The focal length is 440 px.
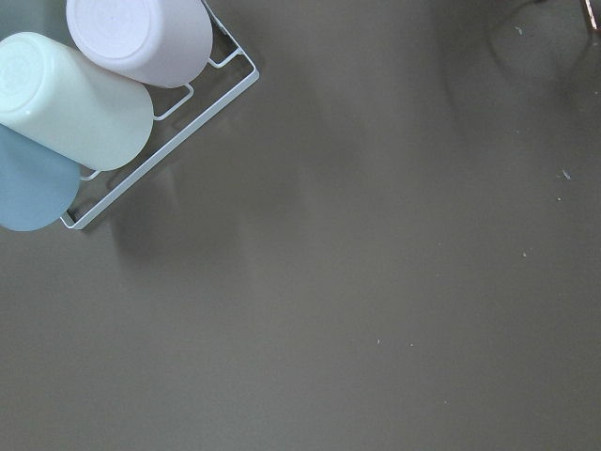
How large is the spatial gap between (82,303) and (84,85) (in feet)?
0.75

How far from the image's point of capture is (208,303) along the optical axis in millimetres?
392

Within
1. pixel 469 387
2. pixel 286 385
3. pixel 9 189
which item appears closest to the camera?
pixel 9 189

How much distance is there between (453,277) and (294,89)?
0.21 m

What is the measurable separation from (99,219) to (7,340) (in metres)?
0.15

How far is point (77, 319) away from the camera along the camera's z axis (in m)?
0.41

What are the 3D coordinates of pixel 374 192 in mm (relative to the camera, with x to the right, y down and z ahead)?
(63, -31, 376)

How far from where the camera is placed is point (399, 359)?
14.24 inches

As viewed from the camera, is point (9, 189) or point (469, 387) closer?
point (9, 189)

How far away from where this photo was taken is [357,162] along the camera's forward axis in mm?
380

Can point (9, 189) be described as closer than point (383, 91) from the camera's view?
Yes

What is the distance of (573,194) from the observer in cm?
35.0

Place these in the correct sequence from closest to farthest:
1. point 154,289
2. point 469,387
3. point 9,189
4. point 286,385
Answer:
1. point 9,189
2. point 469,387
3. point 286,385
4. point 154,289

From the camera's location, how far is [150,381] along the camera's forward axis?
0.40m

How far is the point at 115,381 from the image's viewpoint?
40.0 centimetres

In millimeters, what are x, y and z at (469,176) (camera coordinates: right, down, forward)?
(140, -43, 364)

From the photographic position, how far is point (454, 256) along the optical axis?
1.184ft

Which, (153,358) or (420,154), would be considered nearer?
(420,154)

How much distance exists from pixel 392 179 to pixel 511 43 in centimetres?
15.1

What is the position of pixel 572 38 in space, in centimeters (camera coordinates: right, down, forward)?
(22.5, -15.7, 35.9)

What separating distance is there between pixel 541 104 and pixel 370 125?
0.459 feet

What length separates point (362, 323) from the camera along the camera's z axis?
1.210 feet

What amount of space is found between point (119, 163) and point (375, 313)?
0.23 metres
